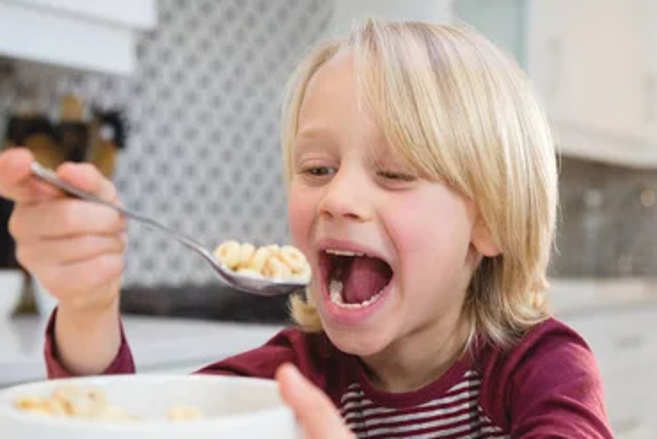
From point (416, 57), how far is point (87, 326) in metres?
0.38

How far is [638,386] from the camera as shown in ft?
8.75

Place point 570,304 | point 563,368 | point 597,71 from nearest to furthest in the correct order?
1. point 563,368
2. point 570,304
3. point 597,71

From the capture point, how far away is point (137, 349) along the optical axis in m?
1.35

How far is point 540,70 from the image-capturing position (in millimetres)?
2898

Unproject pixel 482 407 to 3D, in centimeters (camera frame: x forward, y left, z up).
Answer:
(91, -15, -18)

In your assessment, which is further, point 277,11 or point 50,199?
point 277,11

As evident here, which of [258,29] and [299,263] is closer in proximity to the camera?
[299,263]

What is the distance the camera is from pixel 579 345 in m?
0.87

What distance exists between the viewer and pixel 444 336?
100 centimetres

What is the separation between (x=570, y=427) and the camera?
2.27ft

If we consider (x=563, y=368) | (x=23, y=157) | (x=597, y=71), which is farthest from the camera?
(x=597, y=71)

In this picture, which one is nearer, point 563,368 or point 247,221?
point 563,368

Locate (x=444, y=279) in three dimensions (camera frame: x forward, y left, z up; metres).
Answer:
(0.94, -0.11, -0.06)

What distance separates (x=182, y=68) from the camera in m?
2.34

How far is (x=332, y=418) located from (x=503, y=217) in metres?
0.56

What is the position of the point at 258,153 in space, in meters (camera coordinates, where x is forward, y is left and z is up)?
(2.55, 0.18, 0.17)

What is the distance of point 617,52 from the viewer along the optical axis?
3.33m

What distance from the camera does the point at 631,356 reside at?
103 inches

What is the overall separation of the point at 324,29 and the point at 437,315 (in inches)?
72.5

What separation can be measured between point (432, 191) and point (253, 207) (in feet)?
5.42

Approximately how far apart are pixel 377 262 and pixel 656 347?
2017mm

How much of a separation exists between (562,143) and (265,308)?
141cm
